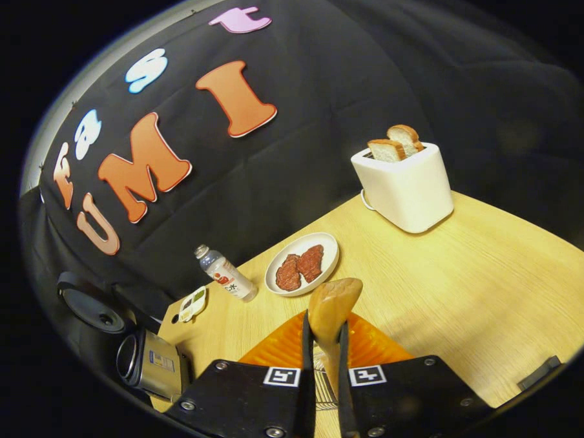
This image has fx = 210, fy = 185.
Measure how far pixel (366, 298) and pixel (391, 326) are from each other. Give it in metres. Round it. 0.08 meters
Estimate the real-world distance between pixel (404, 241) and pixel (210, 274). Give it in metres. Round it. 0.44 meters
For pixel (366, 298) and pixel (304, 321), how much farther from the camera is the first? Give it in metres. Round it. 0.18 meters
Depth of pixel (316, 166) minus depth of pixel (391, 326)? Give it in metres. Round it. 0.41 meters
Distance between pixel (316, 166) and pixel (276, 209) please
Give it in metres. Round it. 0.21 meters
